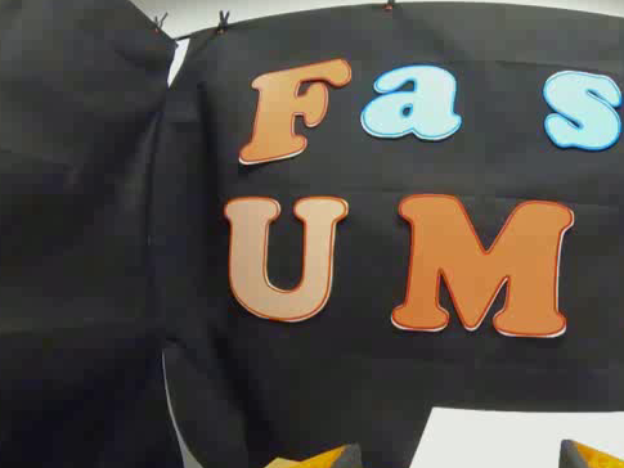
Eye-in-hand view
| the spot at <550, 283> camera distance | 72 cm |
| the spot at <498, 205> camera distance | 79 cm |
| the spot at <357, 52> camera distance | 103 cm |
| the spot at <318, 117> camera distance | 101 cm |
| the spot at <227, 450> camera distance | 107 cm |
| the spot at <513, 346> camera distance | 73 cm |
